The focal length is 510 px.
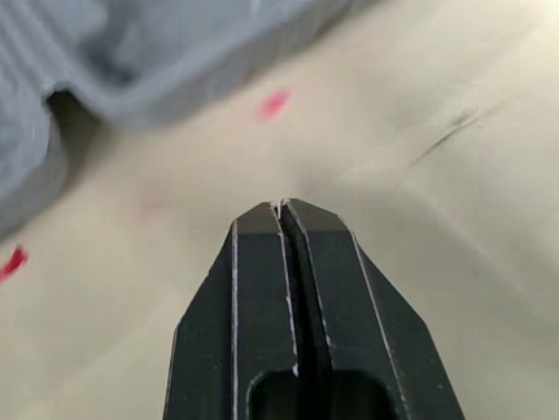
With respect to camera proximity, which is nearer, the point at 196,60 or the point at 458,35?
the point at 196,60

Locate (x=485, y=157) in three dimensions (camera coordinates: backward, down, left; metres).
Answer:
(-0.138, -0.014, -0.053)

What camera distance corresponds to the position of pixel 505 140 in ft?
0.460

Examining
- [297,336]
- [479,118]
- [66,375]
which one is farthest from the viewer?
[479,118]

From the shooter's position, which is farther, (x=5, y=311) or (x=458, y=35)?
(x=458, y=35)

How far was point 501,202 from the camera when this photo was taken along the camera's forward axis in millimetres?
133

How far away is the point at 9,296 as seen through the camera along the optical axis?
12.4 cm

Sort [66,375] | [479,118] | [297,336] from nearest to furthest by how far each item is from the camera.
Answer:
[297,336] → [66,375] → [479,118]

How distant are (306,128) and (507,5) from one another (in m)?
0.073

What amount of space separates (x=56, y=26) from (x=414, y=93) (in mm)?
103

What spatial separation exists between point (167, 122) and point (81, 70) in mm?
26

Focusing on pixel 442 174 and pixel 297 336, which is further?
pixel 442 174

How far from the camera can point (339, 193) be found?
13.4 cm

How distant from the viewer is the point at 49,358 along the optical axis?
0.389ft

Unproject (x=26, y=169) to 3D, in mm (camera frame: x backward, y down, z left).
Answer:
(-114, -10, 59)

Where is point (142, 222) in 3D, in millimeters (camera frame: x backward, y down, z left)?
(-131, 3, 36)

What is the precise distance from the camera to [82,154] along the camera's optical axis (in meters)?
0.139

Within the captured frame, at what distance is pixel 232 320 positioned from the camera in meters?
0.063

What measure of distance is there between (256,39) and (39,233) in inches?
3.00

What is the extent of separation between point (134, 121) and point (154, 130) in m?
0.016

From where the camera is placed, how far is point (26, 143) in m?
0.120

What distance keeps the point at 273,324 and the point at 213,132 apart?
8.7cm

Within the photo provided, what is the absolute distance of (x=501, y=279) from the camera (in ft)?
0.414
